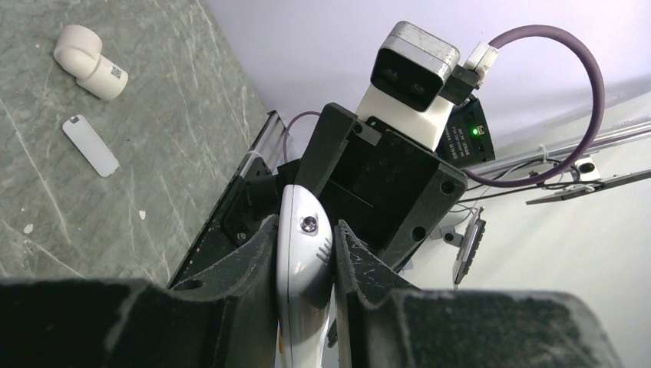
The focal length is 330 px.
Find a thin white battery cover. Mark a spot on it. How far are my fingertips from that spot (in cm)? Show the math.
Where the fingertips would meet: pixel (311, 225), depth ~ 14.9 cm
Thin white battery cover: pixel (90, 146), depth ~ 31.9 cm
Ahead = object depth - fingertip depth = 31.9 - 14.9 = 17.0 cm
Right of the fingertips ~ -22.1 cm
Down from the fingertips ~ -5.6 cm
Distance = sqrt(ahead**2 + right**2 + down**2) = sqrt(17.0**2 + (-22.1)**2 + (-5.6)**2) = 28.4 cm
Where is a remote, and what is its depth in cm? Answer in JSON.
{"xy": [304, 253], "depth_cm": 10.4}
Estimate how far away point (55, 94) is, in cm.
30.4
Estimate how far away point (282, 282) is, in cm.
9.9
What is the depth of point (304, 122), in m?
0.787
